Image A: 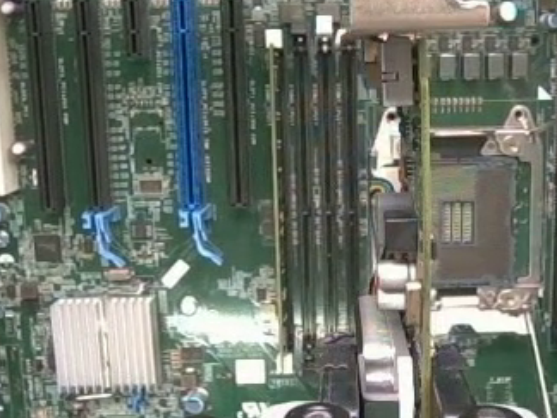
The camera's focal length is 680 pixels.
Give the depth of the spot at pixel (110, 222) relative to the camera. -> 0.31 meters
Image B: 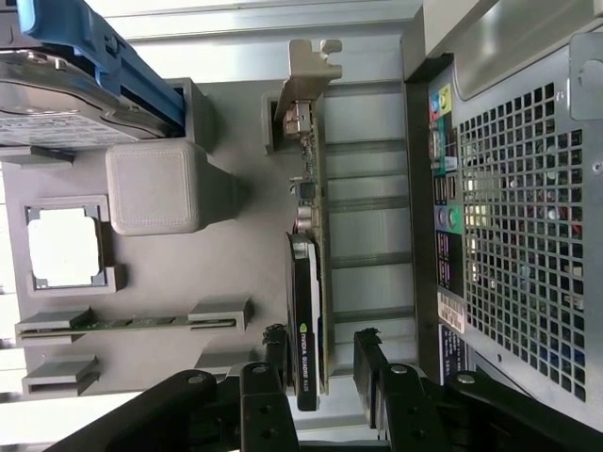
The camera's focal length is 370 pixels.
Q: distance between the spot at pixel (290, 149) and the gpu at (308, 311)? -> 0.11 meters
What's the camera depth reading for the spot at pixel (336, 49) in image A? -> 0.28 meters
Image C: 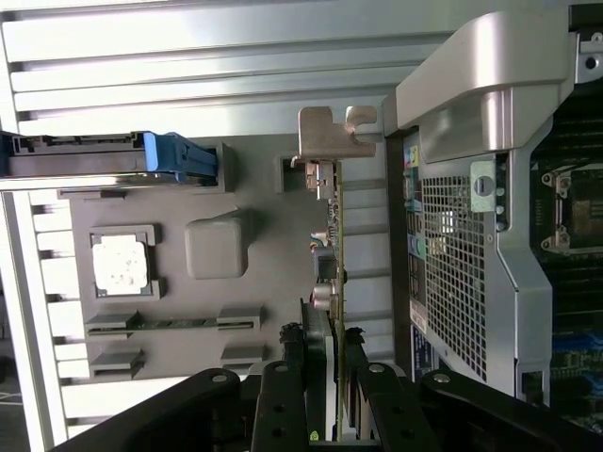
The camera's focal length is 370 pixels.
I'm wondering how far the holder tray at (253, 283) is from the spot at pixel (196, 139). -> 0.13 meters
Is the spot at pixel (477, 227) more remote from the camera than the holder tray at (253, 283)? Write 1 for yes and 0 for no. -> 0
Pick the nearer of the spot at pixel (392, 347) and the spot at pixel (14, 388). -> the spot at pixel (392, 347)
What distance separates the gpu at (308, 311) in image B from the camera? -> 0.18 meters
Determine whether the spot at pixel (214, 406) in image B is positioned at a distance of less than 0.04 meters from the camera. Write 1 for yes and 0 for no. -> 0
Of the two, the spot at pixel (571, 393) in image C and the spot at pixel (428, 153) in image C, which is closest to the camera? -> the spot at pixel (428, 153) in image C
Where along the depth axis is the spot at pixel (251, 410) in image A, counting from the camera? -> 0.32 meters
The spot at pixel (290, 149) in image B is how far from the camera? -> 0.25 meters
